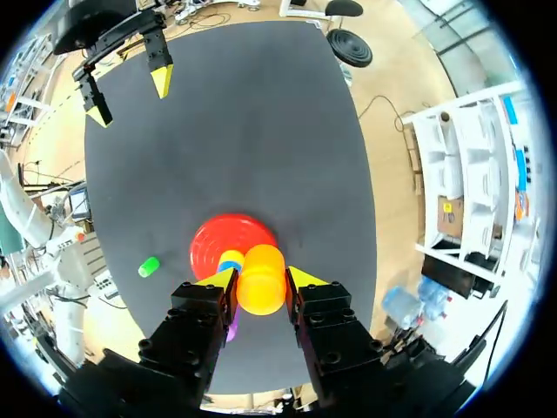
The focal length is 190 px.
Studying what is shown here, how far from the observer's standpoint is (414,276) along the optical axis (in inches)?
48.25

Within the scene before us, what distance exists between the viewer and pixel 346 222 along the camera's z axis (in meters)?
0.356

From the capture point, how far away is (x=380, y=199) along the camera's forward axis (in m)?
1.122

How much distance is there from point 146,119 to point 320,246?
18.13 inches

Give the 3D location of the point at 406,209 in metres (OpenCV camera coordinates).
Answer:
(1.086, 0.046, 1.146)

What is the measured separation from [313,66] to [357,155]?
0.731 ft

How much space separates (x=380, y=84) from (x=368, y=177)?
133.4 cm

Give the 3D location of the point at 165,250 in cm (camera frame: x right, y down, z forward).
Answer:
(-21.4, 9.8, 33.3)

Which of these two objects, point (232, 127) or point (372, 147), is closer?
point (232, 127)

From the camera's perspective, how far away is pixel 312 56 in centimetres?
31.3

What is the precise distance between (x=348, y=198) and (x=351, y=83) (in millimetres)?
1186

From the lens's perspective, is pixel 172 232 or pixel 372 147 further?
pixel 372 147

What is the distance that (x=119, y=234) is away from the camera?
321 mm

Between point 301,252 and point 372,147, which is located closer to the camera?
point 301,252

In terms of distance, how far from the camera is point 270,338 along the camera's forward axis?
36.9 cm

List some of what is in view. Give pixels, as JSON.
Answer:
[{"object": "orange cylinder", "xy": [261, 278]}]

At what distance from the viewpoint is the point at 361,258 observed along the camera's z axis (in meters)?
0.367

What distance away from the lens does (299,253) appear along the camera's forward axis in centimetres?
35.5
